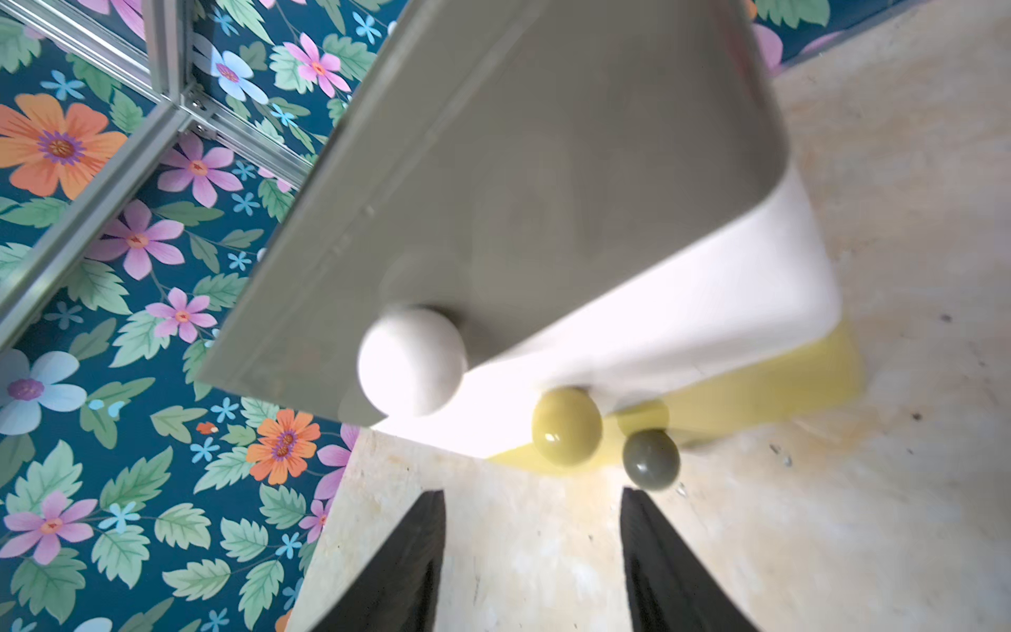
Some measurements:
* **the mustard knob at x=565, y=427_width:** 2.7 cm
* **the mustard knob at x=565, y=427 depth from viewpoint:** 13.1 cm
